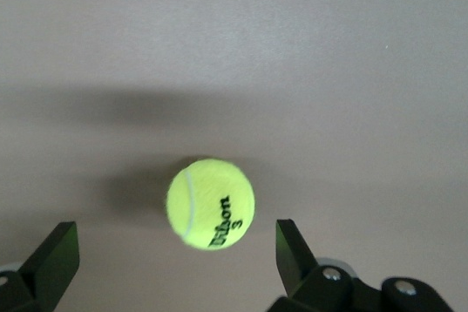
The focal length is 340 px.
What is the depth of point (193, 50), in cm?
28.2
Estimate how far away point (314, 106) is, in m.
0.291
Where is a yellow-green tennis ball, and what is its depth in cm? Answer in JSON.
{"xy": [210, 196], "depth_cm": 24.3}
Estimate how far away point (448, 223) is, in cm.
30.9
